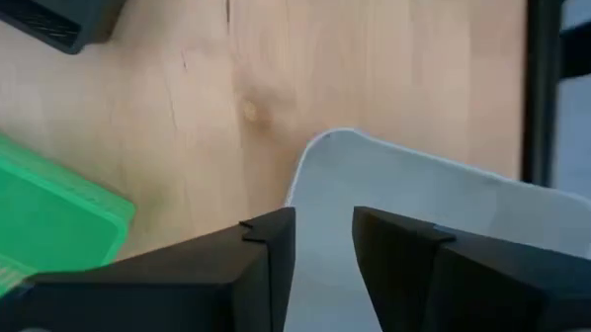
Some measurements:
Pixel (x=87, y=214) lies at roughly 25 cm from the camera.
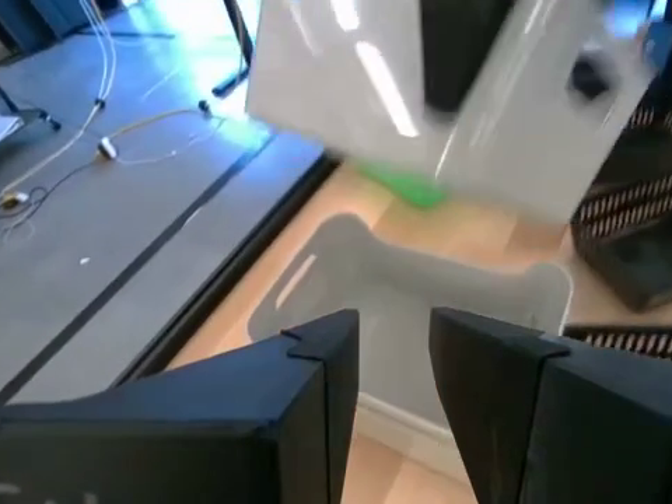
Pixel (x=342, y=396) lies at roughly 8 cm from the camera.
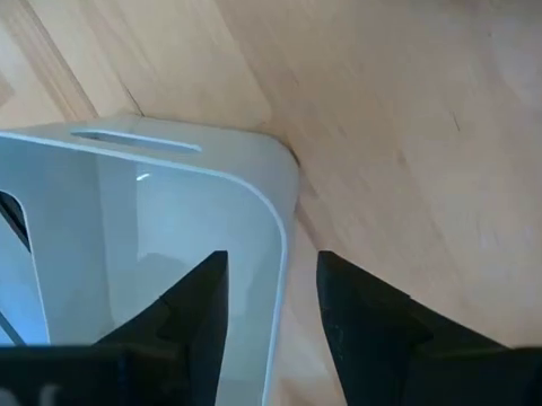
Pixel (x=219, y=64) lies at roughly 18 cm from the camera.
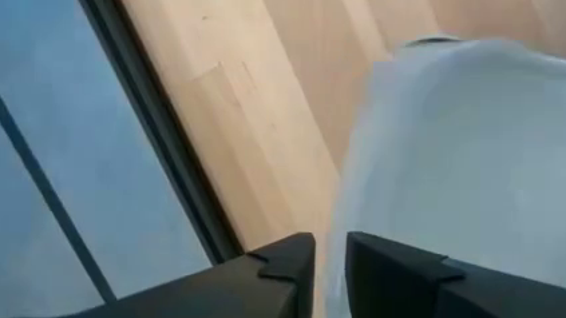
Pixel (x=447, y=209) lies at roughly 29 cm from the camera.
